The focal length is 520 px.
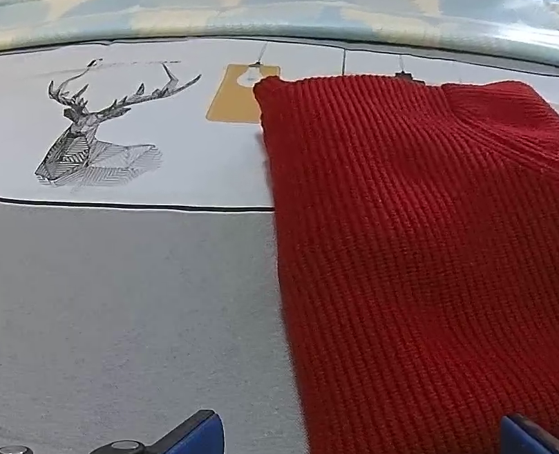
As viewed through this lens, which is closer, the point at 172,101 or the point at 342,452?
the point at 342,452

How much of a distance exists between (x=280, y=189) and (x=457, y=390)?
0.541ft

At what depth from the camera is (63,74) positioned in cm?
57.2

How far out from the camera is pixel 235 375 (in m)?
0.284

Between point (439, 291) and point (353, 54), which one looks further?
point (353, 54)

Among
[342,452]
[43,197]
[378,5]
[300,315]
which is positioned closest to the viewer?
[342,452]

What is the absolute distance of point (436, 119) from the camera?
328mm

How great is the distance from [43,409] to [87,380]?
3.3 cm

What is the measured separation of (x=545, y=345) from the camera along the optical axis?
0.214 meters

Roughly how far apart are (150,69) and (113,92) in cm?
5.8

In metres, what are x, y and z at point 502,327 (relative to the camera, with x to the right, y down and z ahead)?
(0.105, 0.046, 0.224)

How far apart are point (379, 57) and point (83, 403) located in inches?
19.41

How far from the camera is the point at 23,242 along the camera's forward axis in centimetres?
36.8

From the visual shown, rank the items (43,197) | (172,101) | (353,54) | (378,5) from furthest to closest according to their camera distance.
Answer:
1. (378,5)
2. (353,54)
3. (172,101)
4. (43,197)

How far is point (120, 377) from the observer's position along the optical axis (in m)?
0.284

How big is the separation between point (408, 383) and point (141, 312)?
0.180 meters

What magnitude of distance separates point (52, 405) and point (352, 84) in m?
0.291

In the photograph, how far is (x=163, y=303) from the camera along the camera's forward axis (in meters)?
0.324

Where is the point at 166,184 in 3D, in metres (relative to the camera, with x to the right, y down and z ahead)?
(-0.092, -0.036, 0.410)

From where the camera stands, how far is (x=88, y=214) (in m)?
0.388

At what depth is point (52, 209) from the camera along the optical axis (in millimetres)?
394

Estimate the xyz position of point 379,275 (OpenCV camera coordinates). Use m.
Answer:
(0.049, 0.024, 0.251)
